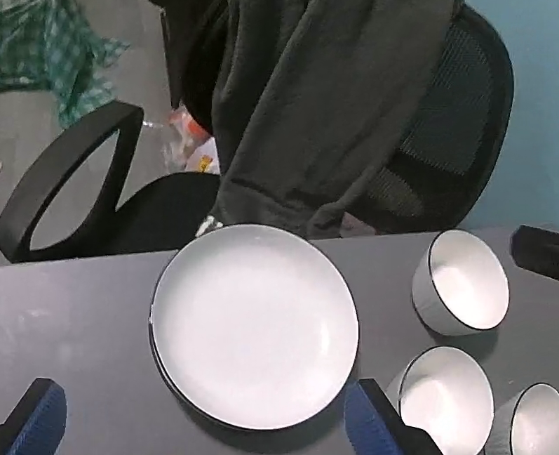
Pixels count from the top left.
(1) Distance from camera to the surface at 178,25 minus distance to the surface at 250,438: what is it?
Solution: The surface at 178,25 sits 81.2 cm further back.
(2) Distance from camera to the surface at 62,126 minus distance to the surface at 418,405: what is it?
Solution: The surface at 62,126 sits 85.9 cm further back.
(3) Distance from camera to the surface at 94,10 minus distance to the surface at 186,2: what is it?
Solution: The surface at 94,10 sits 56.5 cm further back.
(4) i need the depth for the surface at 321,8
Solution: Looks like 46.7 cm.
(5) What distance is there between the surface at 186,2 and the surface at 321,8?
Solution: Roughly 73.1 cm.
